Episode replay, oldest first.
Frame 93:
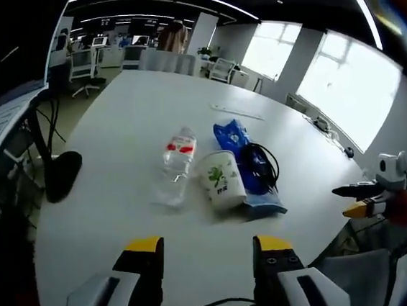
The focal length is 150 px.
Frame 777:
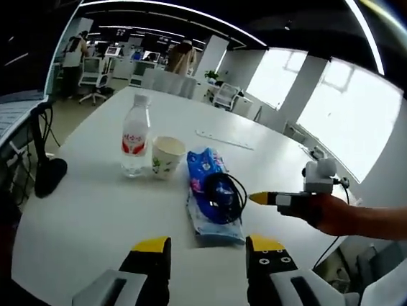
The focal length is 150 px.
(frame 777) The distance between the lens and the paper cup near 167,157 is 11.3 in.
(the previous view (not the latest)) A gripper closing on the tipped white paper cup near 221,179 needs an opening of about 2.3 in.
